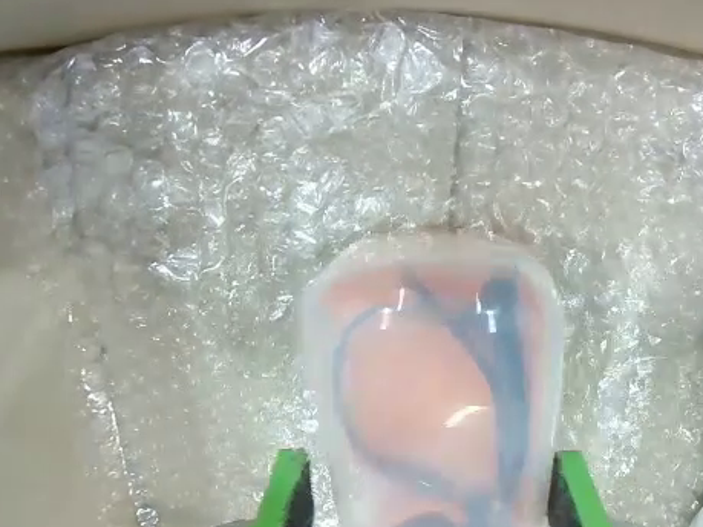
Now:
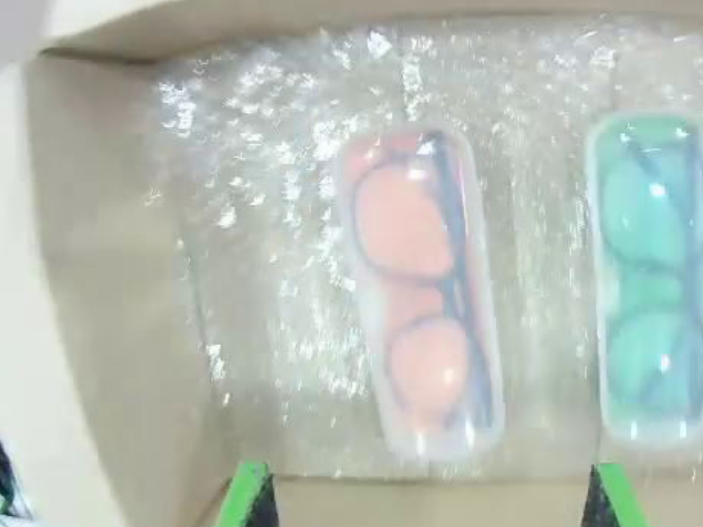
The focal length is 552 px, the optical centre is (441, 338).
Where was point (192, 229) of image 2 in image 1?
[99, 323]
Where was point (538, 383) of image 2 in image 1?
out of view
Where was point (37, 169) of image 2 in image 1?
out of view
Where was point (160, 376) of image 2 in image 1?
out of view
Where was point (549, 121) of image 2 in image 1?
out of view
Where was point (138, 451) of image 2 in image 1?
out of view
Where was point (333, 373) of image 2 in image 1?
out of view
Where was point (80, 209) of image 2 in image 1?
out of view
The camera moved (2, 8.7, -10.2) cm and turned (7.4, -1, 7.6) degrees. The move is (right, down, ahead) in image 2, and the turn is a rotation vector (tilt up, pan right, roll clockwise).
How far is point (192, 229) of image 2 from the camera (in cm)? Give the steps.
Match in image 1: (99, 323)
Lens distortion: too large to triangulate
Estimated depth: about 26.1 cm
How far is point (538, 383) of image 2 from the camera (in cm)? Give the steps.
Match in image 1: out of view, so can't triangulate
Estimated depth: about 28.4 cm
